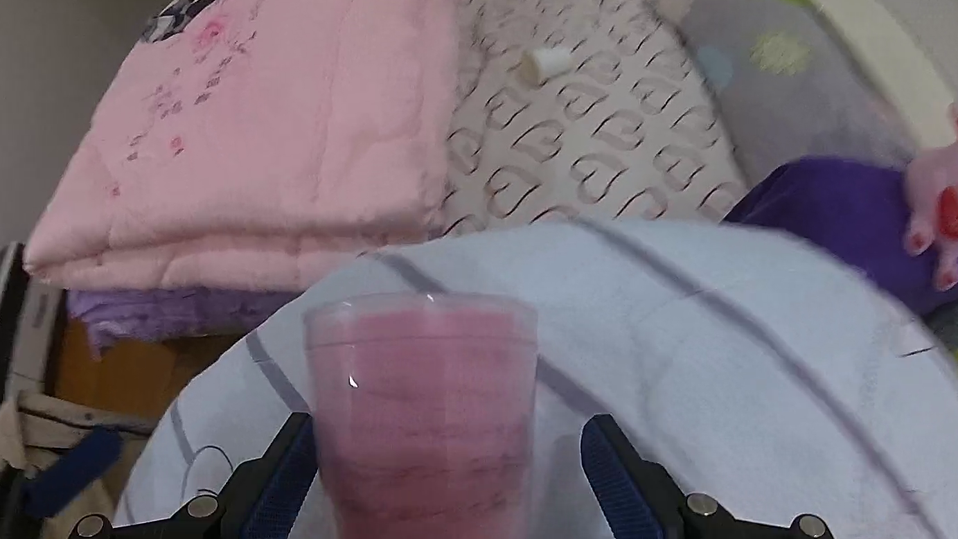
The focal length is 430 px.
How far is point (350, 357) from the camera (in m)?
0.108
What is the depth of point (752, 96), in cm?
52.7
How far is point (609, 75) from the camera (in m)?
0.713
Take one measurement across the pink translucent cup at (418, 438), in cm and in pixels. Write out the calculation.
Actual size ≈ 6.2 cm
Edges: (316, 438), (530, 438)
Apparent size = 530 - 316 = 214 px
